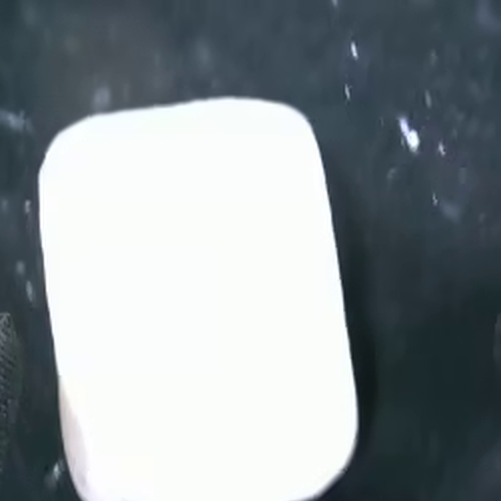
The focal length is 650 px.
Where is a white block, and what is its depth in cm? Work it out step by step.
Position in the image: (194, 312)
Endpoints: (52, 330), (342, 294)
Apparent span = sqrt((342 - 52)^2 + (330 - 294)^2) = 292 px
Physical span: about 6.1 cm
Distance from the camera = focal length * physical span / apparent span = 650 * 6.1 / 292 = 13.6 cm
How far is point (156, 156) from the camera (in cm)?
13.7
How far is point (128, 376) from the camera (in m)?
0.13
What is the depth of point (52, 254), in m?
0.14
